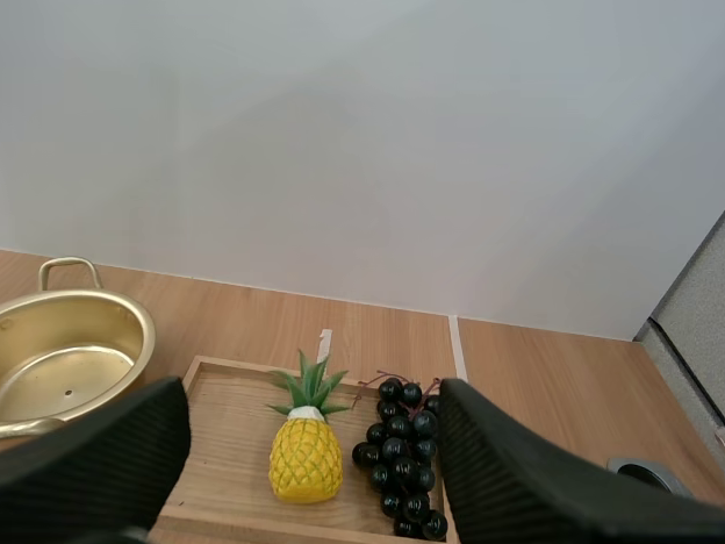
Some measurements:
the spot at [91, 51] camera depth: 433 mm
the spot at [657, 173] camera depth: 480 mm
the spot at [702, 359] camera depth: 522 mm
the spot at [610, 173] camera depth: 482 mm
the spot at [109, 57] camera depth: 435 mm
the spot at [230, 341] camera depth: 520 mm
